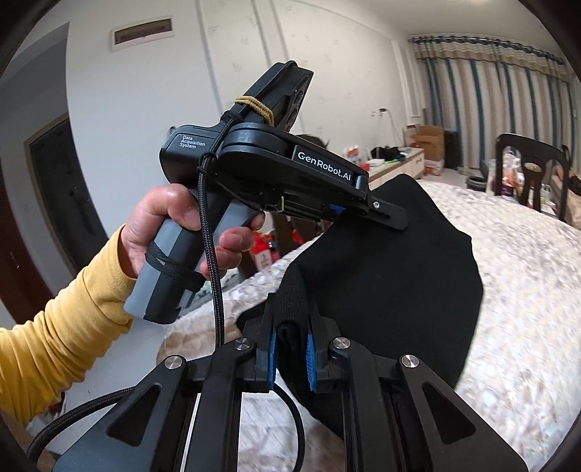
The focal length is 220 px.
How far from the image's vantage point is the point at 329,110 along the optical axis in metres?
1.65

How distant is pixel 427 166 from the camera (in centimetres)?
264.2

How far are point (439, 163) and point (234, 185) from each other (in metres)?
3.44

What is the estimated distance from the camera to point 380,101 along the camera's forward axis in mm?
2090

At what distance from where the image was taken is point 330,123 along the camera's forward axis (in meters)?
1.70

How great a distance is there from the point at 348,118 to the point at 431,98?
2407 millimetres

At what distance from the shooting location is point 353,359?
0.07m

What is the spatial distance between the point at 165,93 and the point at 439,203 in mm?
1411

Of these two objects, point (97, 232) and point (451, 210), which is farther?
point (97, 232)

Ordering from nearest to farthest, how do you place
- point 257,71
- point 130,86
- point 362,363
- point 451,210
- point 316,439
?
point 362,363, point 316,439, point 451,210, point 130,86, point 257,71

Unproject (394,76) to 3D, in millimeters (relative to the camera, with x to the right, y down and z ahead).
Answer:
(1434, -2319, 2168)

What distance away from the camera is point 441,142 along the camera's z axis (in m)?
2.42

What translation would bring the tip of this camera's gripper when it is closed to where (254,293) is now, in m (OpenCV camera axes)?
(-0.049, 0.029, 0.179)

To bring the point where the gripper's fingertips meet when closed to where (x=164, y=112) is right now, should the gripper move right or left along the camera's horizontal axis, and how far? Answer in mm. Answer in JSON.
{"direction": "left", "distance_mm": 712}

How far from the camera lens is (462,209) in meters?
0.37

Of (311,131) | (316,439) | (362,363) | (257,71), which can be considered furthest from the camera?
(311,131)

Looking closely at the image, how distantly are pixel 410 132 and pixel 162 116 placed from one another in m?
3.15

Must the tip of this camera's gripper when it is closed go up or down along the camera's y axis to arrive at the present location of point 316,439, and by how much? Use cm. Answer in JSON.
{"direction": "down", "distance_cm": 12.0}

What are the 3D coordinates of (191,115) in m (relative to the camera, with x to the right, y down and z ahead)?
(-0.577, -0.774, 1.084)

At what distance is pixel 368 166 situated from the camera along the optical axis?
1.79 m

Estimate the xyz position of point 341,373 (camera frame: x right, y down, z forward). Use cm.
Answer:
(1.7, 4.2, 6.5)

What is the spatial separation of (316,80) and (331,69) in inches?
10.98

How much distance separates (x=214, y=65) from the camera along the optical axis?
1.02m

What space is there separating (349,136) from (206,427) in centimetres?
221.4

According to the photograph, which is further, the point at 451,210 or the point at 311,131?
the point at 311,131

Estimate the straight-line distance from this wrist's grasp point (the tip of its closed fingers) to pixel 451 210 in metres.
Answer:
0.43
